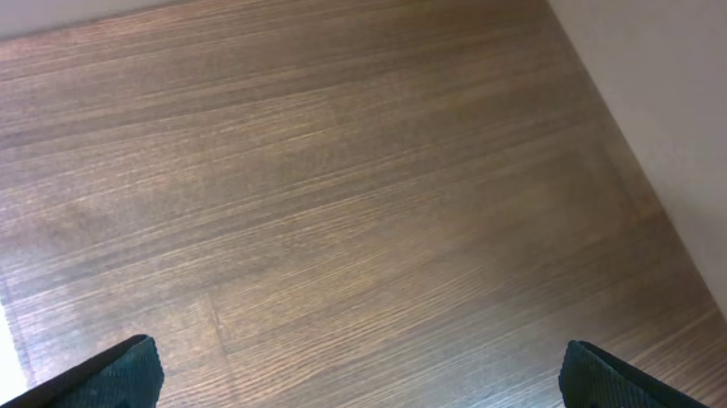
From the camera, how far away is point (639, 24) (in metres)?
0.434

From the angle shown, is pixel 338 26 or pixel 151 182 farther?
pixel 338 26

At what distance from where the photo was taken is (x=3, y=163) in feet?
1.141

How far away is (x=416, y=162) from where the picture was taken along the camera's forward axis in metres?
0.426

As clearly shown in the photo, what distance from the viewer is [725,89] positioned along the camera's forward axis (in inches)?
15.18

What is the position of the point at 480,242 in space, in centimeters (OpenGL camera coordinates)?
(11.7, -3.9, -41.8)

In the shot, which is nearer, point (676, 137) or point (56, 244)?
point (56, 244)

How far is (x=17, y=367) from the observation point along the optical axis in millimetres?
313

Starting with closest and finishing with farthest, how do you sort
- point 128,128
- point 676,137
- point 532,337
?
1. point 128,128
2. point 532,337
3. point 676,137

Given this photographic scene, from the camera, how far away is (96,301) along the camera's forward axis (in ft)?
1.100

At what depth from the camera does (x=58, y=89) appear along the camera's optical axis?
0.373 metres

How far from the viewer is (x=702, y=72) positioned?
1.305ft

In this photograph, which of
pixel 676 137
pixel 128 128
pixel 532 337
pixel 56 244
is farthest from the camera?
pixel 676 137

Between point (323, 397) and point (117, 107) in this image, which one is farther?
point (117, 107)

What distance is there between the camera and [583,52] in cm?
50.3

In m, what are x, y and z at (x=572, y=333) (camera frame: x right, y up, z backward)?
(0.209, -0.130, -0.413)

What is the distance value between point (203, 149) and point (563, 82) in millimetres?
413

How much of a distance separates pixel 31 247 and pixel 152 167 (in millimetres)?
114

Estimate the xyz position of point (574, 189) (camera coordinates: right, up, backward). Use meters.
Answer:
(0.233, 0.016, -0.457)

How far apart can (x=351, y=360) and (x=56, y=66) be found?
0.382 meters

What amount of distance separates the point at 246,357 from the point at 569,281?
325 mm

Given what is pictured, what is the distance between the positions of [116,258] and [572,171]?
0.464m

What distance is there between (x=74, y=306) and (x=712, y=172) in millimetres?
607
